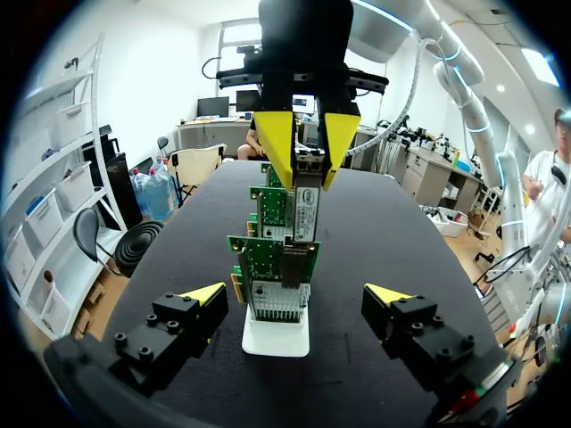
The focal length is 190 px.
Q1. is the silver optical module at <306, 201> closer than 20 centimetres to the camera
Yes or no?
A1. yes

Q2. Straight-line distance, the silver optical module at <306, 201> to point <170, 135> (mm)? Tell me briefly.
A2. A string stretched from the silver optical module at <306, 201> to point <170, 135> would measure 2946 millimetres.

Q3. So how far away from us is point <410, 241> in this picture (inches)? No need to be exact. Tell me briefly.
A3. The camera sees point <410, 241> at a depth of 15 inches.

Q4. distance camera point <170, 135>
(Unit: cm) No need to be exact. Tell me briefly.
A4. Along the camera's viewing axis, point <170, 135> is 211 centimetres out.

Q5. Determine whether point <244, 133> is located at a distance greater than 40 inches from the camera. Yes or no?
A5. yes

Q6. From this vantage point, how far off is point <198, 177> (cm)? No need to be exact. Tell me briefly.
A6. The depth of point <198, 177> is 137 centimetres.

